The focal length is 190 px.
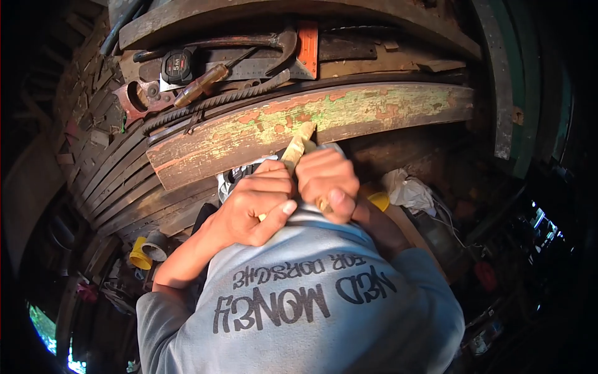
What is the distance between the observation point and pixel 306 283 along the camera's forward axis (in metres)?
0.163

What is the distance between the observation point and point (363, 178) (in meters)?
1.480

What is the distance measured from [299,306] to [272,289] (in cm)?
2.8

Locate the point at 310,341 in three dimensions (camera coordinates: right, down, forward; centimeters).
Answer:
(1.1, 12.2, 12.0)

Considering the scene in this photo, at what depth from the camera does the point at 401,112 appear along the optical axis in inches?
14.31

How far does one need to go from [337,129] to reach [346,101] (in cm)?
6.1

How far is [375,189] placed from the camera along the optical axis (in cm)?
152.5

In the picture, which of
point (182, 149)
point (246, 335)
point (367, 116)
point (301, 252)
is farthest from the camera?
point (367, 116)

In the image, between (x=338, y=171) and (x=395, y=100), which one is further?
(x=395, y=100)

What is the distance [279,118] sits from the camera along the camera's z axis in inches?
13.02

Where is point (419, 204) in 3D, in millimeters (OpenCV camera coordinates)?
(1019, 112, 1349)

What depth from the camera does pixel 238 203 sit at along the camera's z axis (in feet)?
0.617

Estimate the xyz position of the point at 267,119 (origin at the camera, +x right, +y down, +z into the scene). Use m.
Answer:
(-0.052, -0.130, 0.328)

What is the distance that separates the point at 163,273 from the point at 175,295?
5.0 centimetres

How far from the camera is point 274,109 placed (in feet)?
1.047

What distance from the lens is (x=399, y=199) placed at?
148.2 cm

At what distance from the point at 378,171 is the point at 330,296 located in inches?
59.46

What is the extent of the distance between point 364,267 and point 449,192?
6.831 feet

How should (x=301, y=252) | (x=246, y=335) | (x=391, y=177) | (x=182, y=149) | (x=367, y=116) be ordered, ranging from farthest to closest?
(x=391, y=177) → (x=367, y=116) → (x=182, y=149) → (x=301, y=252) → (x=246, y=335)

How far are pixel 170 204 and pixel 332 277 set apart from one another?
5.483 feet

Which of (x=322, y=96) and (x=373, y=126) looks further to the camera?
(x=373, y=126)

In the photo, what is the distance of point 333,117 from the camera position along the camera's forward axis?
349mm

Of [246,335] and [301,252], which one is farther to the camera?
[301,252]
